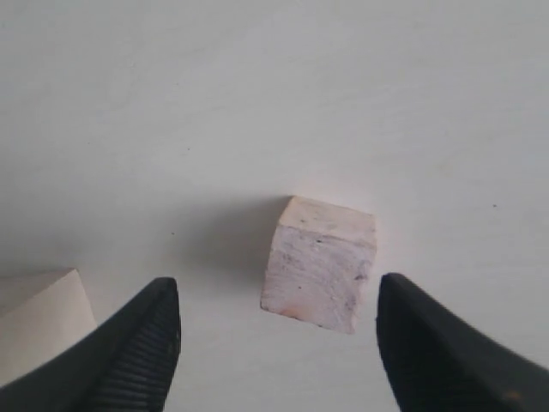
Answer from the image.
### How far must the arm move sideways so the gripper is aligned with the largest cube at [322, 249]? Roughly is fine.
Right 2 centimeters.

### Can you tell how far the largest cube at [322, 249] is from the camera? Roughly is fine.
16 centimeters.

